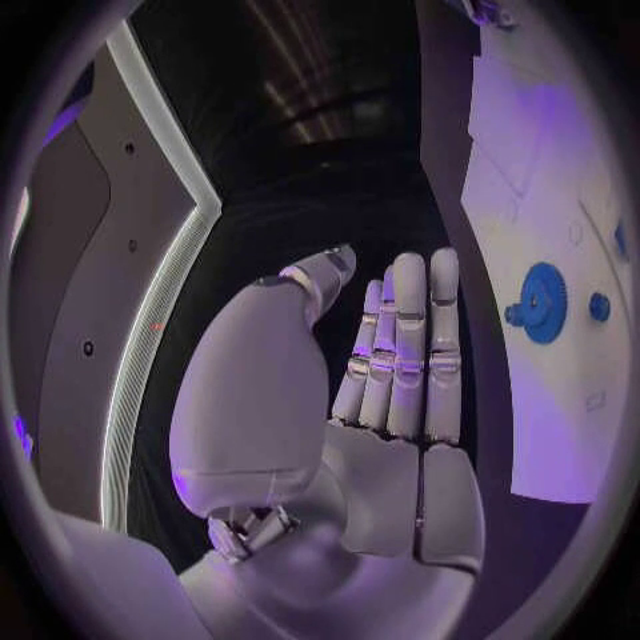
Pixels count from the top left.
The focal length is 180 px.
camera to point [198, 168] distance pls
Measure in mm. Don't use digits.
one thousand one hundred thirty-two millimetres
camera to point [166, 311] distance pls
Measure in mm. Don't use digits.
one thousand thirty-seven millimetres
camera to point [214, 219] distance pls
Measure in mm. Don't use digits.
one thousand three hundred fifty-seven millimetres
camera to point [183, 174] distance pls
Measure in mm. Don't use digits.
one thousand sixty-eight millimetres
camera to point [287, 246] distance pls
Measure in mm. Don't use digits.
eight hundred twenty-six millimetres
